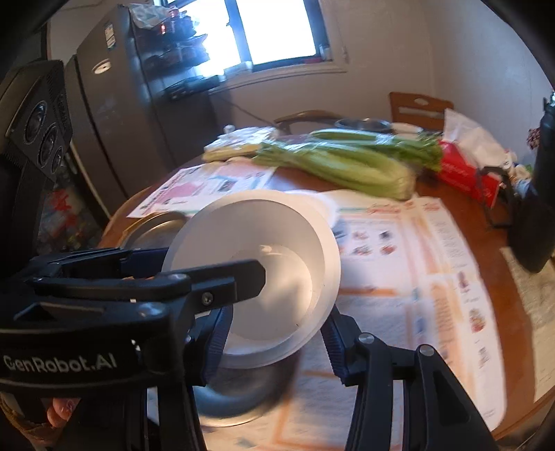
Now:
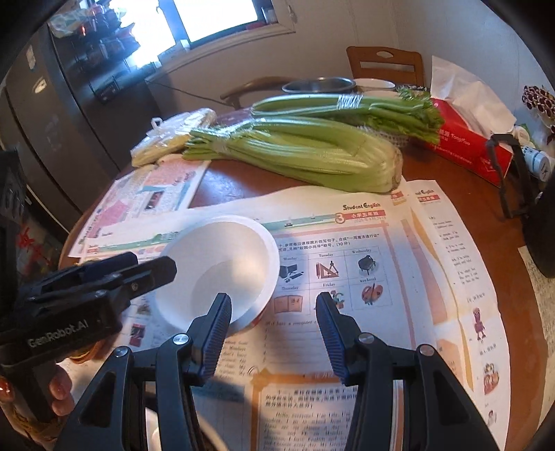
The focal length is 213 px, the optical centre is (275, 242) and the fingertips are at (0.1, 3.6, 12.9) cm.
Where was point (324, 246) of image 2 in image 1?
[357, 225]
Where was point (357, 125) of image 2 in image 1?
[387, 155]
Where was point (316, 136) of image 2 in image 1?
[359, 159]
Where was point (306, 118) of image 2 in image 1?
[353, 147]
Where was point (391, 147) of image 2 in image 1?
[407, 170]
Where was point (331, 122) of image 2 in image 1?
[370, 151]
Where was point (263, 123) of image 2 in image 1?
[323, 146]
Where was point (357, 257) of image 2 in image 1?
[379, 232]
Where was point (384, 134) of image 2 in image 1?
[406, 163]
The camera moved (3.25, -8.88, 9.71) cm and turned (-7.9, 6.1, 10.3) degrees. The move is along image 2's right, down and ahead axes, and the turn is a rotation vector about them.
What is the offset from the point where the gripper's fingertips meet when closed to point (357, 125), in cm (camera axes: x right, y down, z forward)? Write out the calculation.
Match in image 1: (387, 155)
Lens distortion: too large to triangulate
Estimated depth ≈ 25.1 cm
Right of the camera ≈ 11.5 cm
Down from the camera ≈ -16.4 cm
From the fingertips = (right, down, depth) - fingertips = (11.5, -16.4, 25.1) - (0.1, 3.6, 12.9) = (11.4, -20.0, 12.2) cm
Would closing now pinch that exact spot? no
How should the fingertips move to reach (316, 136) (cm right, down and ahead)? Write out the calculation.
Match in image 1: (359, 159)
Lens distortion: too large to triangulate
Estimated depth ≈ 22.7 cm
Right of the camera ≈ 4.9 cm
Down from the camera ≈ -12.6 cm
From the fingertips = (right, down, depth) - fingertips = (4.9, -12.6, 22.7) - (0.1, 3.6, 12.9) = (4.8, -16.2, 9.8) cm
Would closing now pinch that exact spot? no
